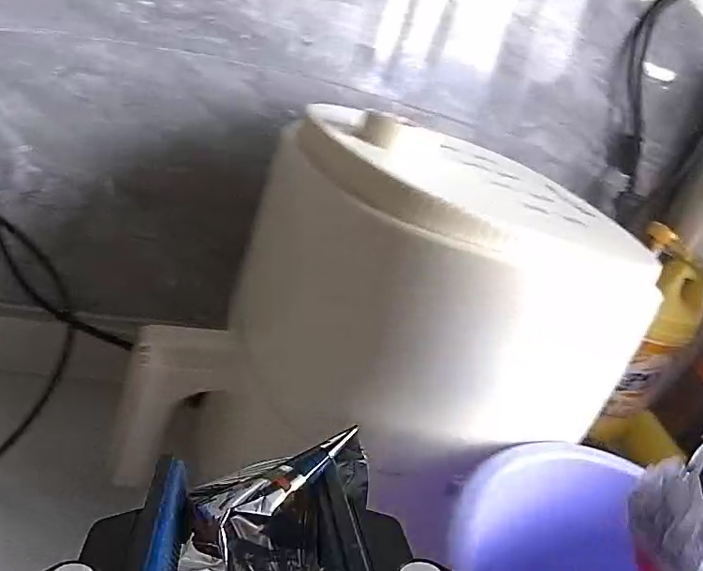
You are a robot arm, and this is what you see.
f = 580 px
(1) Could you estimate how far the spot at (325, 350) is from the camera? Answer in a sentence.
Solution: Relative to the camera, the spot at (325, 350) sits at a depth of 24.1 centimeters.
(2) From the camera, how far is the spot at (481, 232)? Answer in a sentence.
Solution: From where the picture was taken, the spot at (481, 232) is about 20.9 centimeters away.
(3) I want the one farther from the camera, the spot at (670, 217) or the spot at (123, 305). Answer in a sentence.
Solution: Of the pair the spot at (670, 217) and the spot at (123, 305), the one farther out is the spot at (670, 217).
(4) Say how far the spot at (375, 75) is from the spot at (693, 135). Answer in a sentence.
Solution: Between the spot at (375, 75) and the spot at (693, 135), the distance is 36.7 centimeters.
